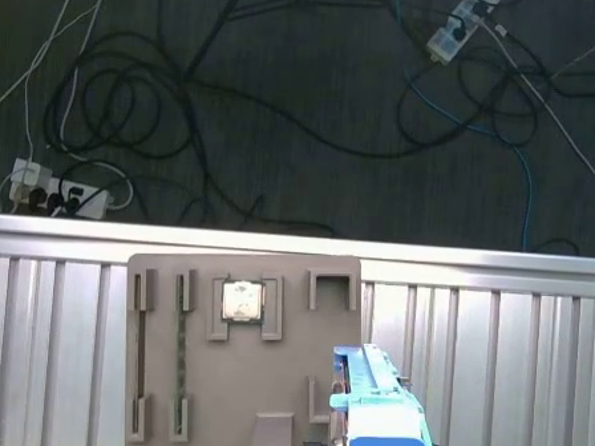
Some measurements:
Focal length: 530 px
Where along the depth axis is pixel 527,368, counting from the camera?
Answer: 0.46 meters
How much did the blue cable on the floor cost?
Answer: Can't tell from the photo
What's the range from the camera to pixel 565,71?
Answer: 1.34 meters
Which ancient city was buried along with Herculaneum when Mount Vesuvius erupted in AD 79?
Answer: Pompeii was buried along with Herculaneum in that eruption.
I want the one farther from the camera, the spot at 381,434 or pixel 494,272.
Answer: Pixel 494,272
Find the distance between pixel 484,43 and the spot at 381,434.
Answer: 1.42 meters
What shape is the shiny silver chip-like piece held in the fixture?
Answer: Roughly square
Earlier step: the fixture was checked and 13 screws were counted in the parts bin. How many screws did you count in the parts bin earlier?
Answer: 13 screws
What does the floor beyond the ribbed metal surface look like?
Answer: It is a dark floor with loose cables and power strips lying on it.
